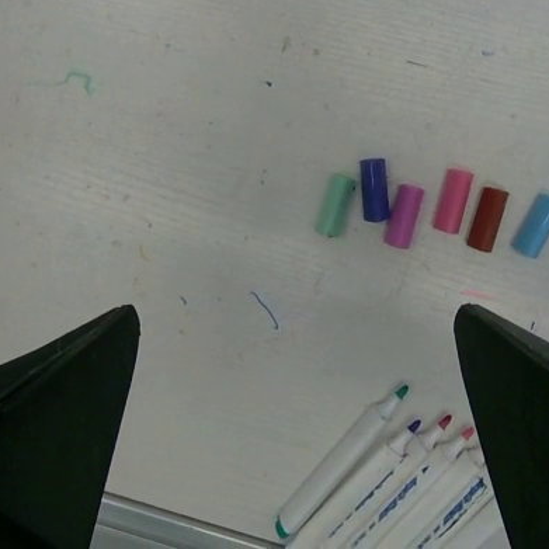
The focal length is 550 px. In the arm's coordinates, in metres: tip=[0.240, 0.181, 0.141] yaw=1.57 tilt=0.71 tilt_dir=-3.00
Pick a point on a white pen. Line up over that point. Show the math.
White pen: pixel (368, 426)
Spot straight below the gripper: (328, 214)
Error right in the image ≈ 0.022 m
Error up in the image ≈ -0.115 m
Image right, in the arm's axes = (cos(yaw), sin(yaw)) = (cos(1.57), sin(1.57)) = (0.001, 1.000)
Image up, in the arm's axes = (-sin(yaw), cos(yaw)) = (-1.000, 0.001)
Move = error right × image right + error up × image up = 0.022 × (0.001, 1.000) + (-0.115) × (-1.000, 0.001) = (0.115, 0.022) m
New position = tip + move = (0.240, 0.181) + (0.115, 0.022) = (0.355, 0.203) m
Distance to move = √(0.115² + 0.022²) = 0.117 m
Lined up to begin with (within 0.02 m)? 0.117 ≥ 0.02, so no
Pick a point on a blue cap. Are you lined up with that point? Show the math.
Blue cap: pixel (544, 215)
Spot straight below the gripper: (328, 214)
Error right in the image ≈ 0.102 m
Error up in the image ≈ 0.002 m
Image right, in the arm's axes = (cos(yaw), sin(yaw)) = (cos(1.57), sin(1.57)) = (0.001, 1.000)
Image up, in the arm's axes = (-sin(yaw), cos(yaw)) = (-1.000, 0.001)
Move = error right × image right + error up × image up = 0.102 × (0.001, 1.000) + 0.002 × (-1.000, 0.001) = (-0.002, 0.102) m
New position = tip + move = (0.240, 0.181) + (-0.002, 0.102) = (0.238, 0.283) m
Distance to move = √((-0.002)² + 0.102²) = 0.102 m
Lined up (within 0.02 m)? 0.102 ≥ 0.02, so no
